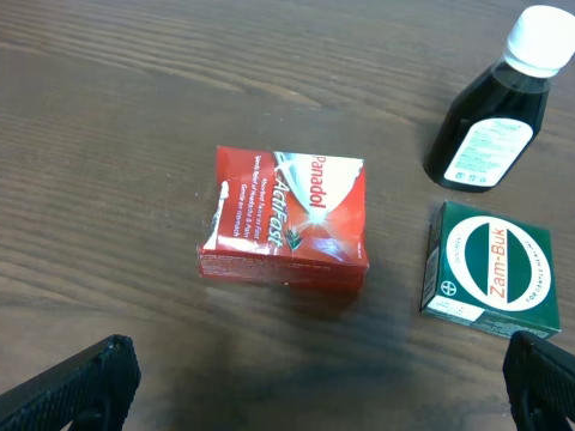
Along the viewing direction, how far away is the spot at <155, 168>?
Approx. 25.4 cm
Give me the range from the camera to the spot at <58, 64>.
Approx. 30.6 cm
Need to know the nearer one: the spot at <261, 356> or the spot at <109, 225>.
The spot at <261, 356>
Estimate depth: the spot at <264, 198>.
Approx. 20.2 cm
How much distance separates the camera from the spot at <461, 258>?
Approx. 19.7 cm
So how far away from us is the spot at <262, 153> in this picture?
Approx. 21.9 cm
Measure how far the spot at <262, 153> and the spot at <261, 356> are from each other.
Approx. 10.7 cm
